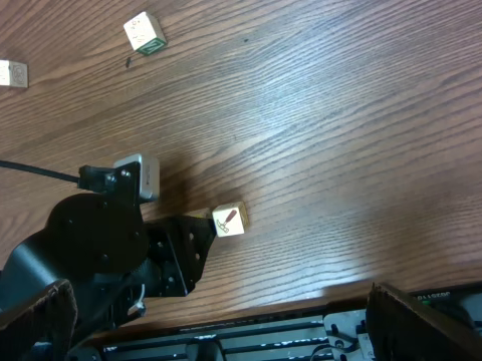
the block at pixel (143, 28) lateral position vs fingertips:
left by 3.3 inches
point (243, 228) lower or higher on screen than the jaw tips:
higher
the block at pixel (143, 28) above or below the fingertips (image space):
above
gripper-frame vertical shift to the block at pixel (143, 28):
up by 2.9 inches
